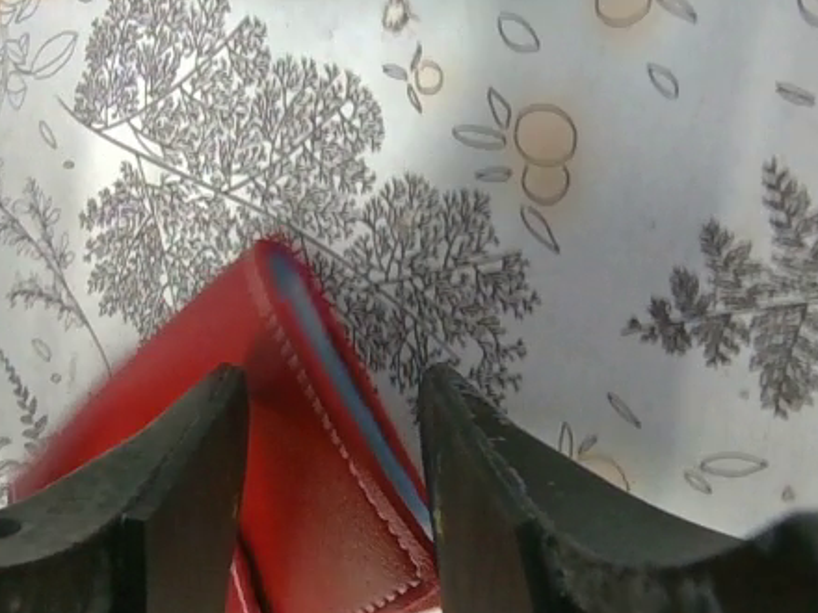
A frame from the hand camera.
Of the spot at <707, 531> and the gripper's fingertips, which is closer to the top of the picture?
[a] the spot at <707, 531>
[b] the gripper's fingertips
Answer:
b
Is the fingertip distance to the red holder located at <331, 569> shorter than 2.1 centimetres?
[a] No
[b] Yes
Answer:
a
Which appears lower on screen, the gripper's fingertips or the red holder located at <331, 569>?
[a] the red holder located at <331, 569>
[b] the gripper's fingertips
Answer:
a
